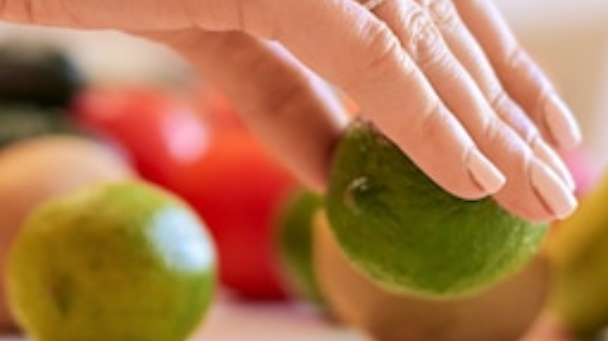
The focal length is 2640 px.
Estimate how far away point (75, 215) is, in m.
0.69
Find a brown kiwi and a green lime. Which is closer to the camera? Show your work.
Brown kiwi: pixel (430, 315), depth ≈ 72.5 cm
Green lime: pixel (418, 222), depth ≈ 64.6 cm
Comparison: 64.6 < 72.5
Answer: green lime
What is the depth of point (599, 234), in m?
0.74
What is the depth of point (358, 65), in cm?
62.2
